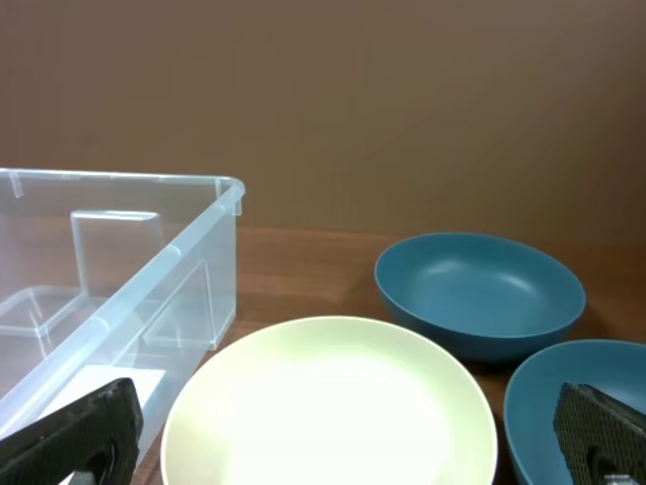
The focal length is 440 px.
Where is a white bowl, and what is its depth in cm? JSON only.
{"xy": [331, 403], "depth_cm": 34.3}
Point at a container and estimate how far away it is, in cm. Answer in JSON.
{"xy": [84, 256], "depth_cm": 45.9}
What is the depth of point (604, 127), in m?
0.55
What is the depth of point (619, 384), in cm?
34.1
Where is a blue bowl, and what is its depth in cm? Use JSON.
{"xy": [478, 291], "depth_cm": 49.1}
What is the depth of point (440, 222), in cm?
62.8
